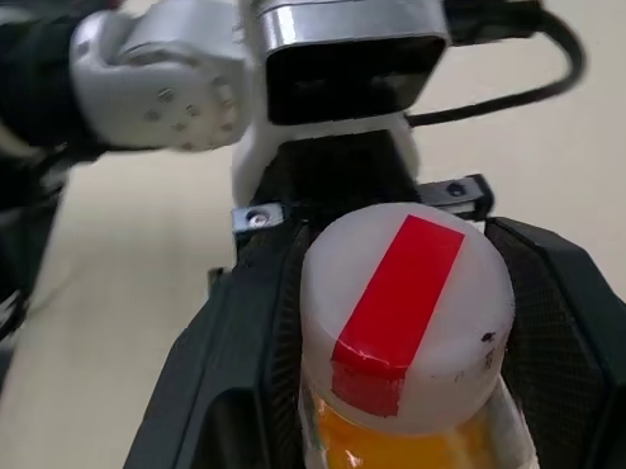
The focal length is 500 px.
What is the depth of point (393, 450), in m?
0.086
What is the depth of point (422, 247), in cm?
9.0
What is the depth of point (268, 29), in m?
0.104
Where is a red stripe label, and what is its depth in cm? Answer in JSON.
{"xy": [383, 332], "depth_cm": 7.8}
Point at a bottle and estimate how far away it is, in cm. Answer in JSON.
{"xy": [408, 294], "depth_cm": 8.2}
